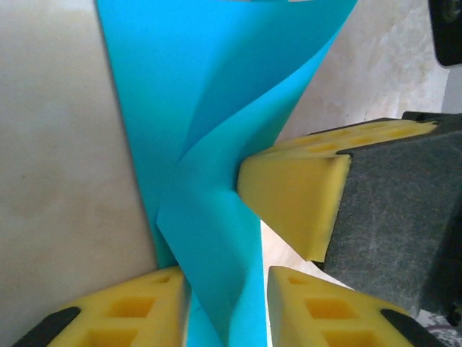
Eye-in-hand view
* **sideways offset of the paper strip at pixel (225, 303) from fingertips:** left by 0.1 centimeters
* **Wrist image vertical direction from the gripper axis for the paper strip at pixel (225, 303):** down
